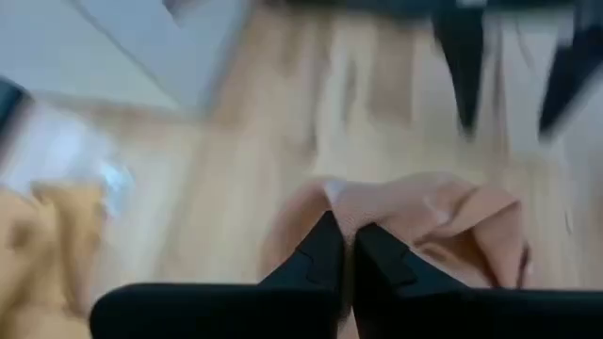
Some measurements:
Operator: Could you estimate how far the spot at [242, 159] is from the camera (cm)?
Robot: 33.1
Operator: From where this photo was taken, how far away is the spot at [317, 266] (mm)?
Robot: 66
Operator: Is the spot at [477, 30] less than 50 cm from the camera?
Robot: Yes
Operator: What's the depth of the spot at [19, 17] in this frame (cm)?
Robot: 24.1
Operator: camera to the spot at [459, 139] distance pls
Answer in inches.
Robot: 11.5
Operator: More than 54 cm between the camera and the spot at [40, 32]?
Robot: No
